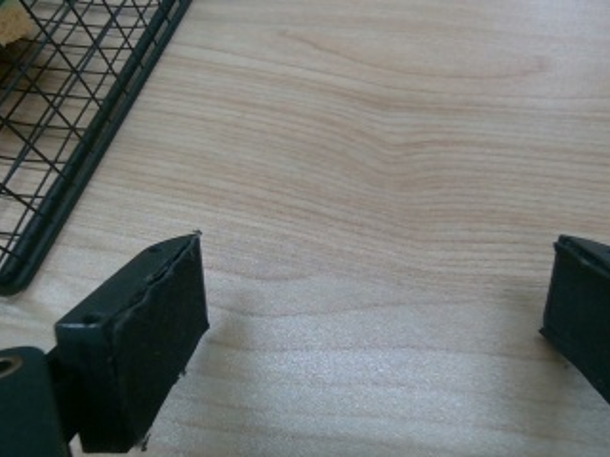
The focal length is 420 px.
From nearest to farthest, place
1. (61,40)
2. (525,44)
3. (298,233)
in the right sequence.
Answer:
(298,233)
(525,44)
(61,40)

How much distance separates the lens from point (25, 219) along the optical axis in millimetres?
129

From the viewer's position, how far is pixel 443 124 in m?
0.131

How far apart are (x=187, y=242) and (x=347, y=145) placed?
0.218 ft

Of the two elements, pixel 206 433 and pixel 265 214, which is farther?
pixel 265 214

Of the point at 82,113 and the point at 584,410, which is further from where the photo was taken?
the point at 82,113

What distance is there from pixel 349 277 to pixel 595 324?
0.057m

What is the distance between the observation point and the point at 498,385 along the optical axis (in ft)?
0.306

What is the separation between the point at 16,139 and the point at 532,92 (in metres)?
0.174

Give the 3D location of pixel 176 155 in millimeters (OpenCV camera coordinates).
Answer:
(-41, -23, 136)

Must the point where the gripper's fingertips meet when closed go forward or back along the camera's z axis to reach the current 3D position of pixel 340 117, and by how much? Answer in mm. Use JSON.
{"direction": "forward", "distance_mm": 25}

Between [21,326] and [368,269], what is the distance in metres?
0.092

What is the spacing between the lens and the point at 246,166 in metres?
0.131

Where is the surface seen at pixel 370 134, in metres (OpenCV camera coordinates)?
(0.021, -0.030, 0.132)

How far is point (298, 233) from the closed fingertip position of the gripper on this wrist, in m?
0.021

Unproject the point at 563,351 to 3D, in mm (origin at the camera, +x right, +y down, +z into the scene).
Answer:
(59, 28, 90)

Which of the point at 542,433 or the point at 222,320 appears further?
the point at 222,320

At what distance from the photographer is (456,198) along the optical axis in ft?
0.386

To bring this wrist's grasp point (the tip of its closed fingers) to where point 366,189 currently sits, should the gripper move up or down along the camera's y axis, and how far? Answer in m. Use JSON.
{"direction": "up", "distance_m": 0.018}

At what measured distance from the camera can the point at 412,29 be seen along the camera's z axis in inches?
6.05

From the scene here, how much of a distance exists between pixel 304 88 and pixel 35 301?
103 mm

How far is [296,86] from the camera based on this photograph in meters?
0.145

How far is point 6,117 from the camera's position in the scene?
150 millimetres

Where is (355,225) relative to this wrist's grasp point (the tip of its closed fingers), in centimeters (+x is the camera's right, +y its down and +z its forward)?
(-0.4, -0.7, 0.6)

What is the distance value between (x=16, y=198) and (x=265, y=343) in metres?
0.084

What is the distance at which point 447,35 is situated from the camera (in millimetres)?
150

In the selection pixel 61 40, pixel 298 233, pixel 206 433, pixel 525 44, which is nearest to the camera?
pixel 206 433
